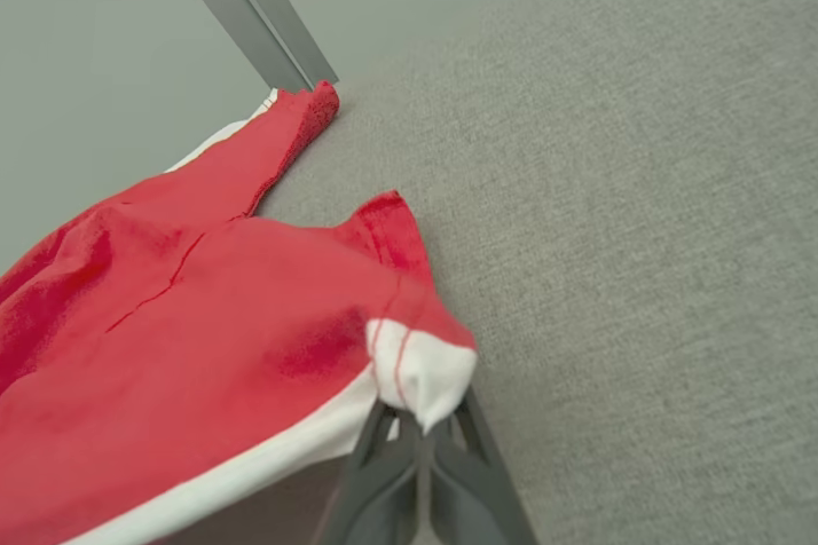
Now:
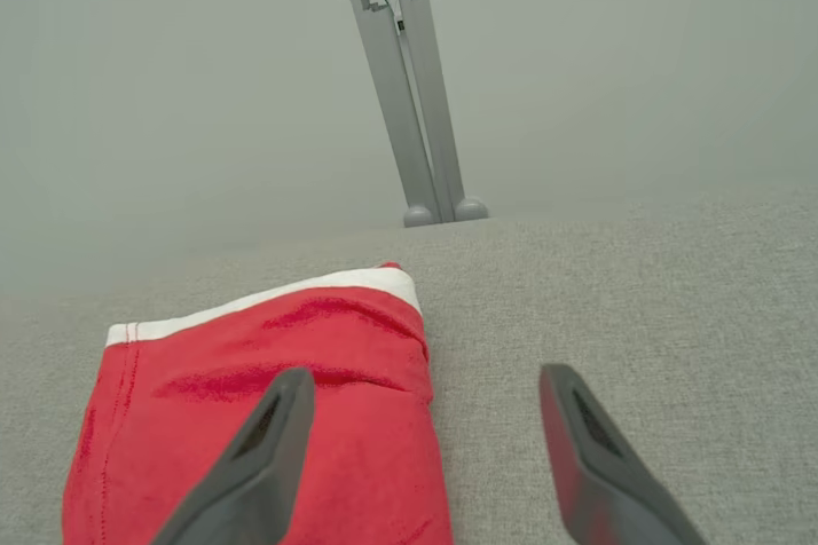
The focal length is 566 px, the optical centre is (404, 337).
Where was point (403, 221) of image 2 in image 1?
hidden
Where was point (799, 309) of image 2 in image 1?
[606, 39]
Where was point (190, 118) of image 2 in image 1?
[43, 103]
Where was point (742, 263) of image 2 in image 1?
[553, 18]
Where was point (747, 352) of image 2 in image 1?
[555, 101]
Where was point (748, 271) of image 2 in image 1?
[558, 23]
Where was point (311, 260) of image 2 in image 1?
hidden
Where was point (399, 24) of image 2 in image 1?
out of view
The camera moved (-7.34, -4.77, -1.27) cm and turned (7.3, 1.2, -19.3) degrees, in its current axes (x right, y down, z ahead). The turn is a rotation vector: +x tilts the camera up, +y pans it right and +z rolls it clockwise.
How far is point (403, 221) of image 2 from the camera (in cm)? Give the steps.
In image 1: hidden, so can't triangulate
Depth by eye ≈ 74.3 cm
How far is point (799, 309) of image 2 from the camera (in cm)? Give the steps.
In image 1: (606, 39)
Lens distortion: small
Corrected for the turn = (606, 39) rotated by (-7.3, -1.2, 19.3) degrees = (654, 202)
Shift in x = 654 - 799 = -145 px
Pixels from centre = 654 - 404 = 250 px
Depth = (focal length · move right - pixels from centre · move ahead) / shift = (566 · (-7.34) - 250 · (-1.27)) / (-145) = (-4154.44 - (-317.5)) / (-145) = -3836.94 / (-145) = 26.5 cm
